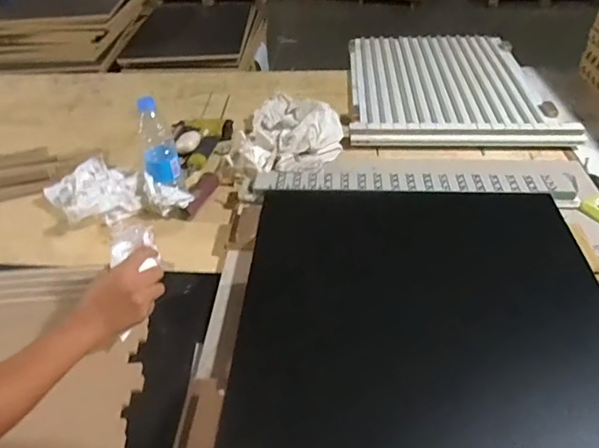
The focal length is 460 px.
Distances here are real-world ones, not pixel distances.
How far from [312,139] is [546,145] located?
510 millimetres

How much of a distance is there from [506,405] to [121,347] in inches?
22.13

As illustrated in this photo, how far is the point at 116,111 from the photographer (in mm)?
1212

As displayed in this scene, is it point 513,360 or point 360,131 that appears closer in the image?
point 513,360

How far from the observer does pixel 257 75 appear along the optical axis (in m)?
1.35

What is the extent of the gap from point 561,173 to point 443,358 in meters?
0.43

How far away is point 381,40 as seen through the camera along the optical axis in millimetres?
1444

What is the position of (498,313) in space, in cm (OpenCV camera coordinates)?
(28.2, 12.7, 65.5)

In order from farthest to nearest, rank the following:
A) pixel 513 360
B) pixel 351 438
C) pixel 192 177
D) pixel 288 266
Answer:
1. pixel 192 177
2. pixel 288 266
3. pixel 351 438
4. pixel 513 360

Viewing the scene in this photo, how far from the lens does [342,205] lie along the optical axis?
31.89 inches

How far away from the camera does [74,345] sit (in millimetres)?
564

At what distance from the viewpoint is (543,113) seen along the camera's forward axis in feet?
3.54

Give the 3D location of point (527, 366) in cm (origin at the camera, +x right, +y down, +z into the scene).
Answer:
(31.1, 19.5, 62.9)

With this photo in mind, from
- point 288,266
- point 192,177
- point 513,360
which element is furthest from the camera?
point 192,177

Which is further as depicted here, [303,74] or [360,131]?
[303,74]

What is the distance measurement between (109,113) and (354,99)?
2.097 feet

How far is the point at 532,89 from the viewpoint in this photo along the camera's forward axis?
117.3 cm

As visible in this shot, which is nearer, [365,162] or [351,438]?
[351,438]

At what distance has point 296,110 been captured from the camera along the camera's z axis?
3.499ft

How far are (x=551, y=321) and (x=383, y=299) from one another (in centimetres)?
24.7

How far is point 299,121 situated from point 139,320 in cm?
58.4

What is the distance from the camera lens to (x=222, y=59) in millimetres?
1583

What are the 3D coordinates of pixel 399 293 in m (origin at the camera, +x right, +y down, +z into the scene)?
(0.163, 0.114, 0.752)
